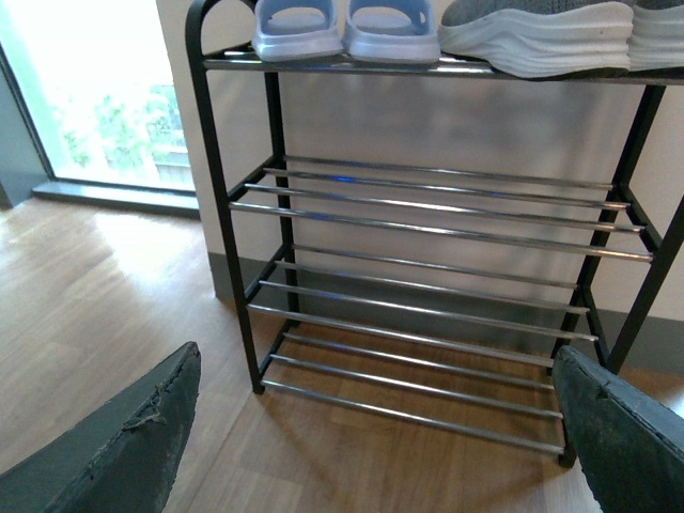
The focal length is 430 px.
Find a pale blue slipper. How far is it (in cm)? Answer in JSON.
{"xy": [295, 29], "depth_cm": 44.9}
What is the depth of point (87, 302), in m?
1.06
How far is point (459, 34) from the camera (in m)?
0.40
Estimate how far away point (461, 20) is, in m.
0.41
